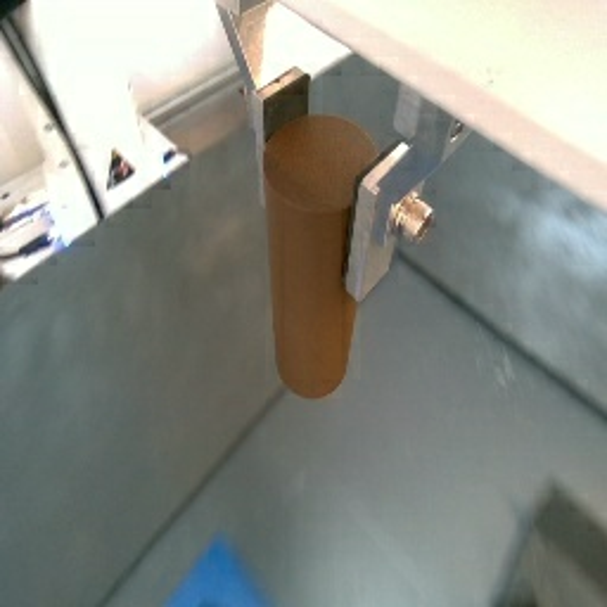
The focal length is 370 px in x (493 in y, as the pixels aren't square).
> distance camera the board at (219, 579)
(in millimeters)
Approximately 287mm.
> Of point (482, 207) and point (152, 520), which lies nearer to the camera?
Point (152, 520).
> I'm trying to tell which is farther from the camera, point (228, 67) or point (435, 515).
Point (228, 67) is the more distant one.
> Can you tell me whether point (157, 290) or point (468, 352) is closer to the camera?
That's point (157, 290).
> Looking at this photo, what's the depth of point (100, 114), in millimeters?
Close to 390mm.
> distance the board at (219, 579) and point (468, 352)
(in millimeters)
I get 338mm.
